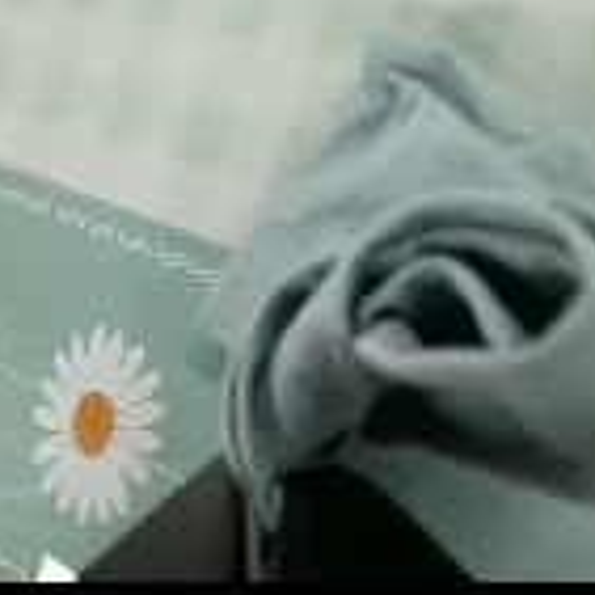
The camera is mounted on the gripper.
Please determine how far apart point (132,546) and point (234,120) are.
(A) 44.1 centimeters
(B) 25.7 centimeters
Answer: (A)
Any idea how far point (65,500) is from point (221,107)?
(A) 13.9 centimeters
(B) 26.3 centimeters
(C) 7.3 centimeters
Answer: (B)
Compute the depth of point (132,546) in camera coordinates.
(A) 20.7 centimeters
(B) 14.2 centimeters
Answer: (B)
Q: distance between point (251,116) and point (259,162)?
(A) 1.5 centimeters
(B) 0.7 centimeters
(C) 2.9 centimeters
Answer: (C)
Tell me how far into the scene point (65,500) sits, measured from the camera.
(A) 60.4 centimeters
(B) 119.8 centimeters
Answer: (A)
